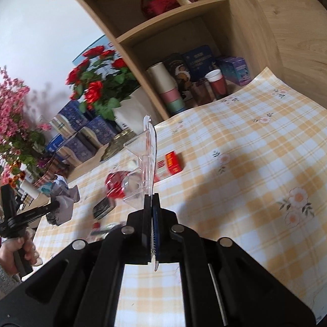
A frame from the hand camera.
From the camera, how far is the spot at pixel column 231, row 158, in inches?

12.2 in

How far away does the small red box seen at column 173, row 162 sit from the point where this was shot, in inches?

14.1 in

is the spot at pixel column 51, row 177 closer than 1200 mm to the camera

Yes

